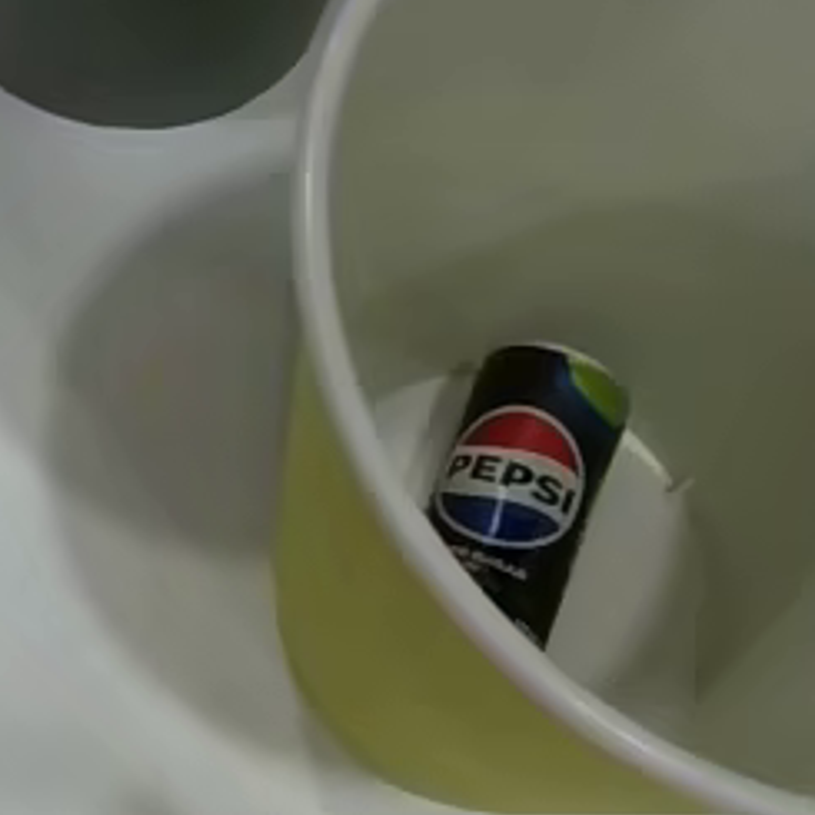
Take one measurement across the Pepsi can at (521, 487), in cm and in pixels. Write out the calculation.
Physical size: about 5.0 cm
Edges: (439, 458), (589, 512)
Size in pixels = sqrt((589 - 439)^2 + (512 - 458)^2) = 159 px
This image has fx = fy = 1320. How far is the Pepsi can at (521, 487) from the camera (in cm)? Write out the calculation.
Depth = focal length * physical size / size in pixels = 1320 * 5.0 / 159 = 41.5 cm
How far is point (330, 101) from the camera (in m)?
0.216
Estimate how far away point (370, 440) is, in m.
0.201
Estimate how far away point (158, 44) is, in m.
0.421
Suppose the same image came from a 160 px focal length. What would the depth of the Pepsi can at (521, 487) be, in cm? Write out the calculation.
Depth = focal length * physical size / size in pixels = 160 * 5.0 / 159 = 5.0 cm
